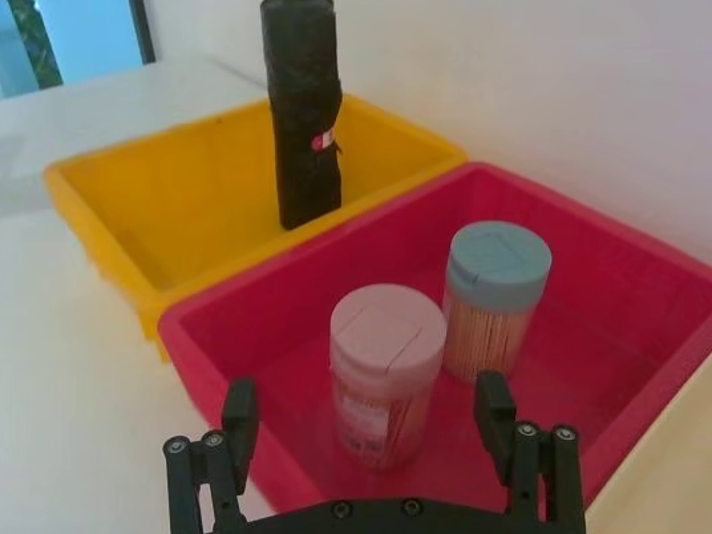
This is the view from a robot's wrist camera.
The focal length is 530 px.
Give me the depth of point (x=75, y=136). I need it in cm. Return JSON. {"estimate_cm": 53.7}
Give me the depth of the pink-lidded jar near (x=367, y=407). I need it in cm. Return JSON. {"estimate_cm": 22.7}
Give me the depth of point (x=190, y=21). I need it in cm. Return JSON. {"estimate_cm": 72.4}
